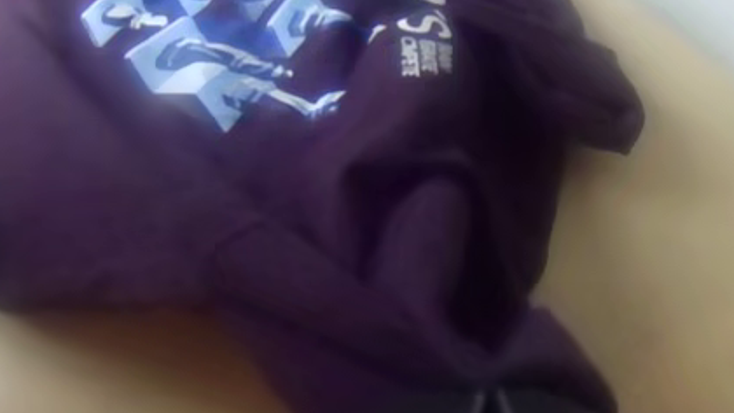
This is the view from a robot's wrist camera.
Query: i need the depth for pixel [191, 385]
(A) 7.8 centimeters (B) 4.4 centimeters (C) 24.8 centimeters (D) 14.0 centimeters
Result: C
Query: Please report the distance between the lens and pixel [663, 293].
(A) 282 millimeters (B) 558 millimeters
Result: A
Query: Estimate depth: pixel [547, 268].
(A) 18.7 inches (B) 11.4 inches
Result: B
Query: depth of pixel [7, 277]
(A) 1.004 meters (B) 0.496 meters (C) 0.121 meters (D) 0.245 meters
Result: D
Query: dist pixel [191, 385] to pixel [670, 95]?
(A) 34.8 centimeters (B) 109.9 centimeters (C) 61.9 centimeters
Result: A
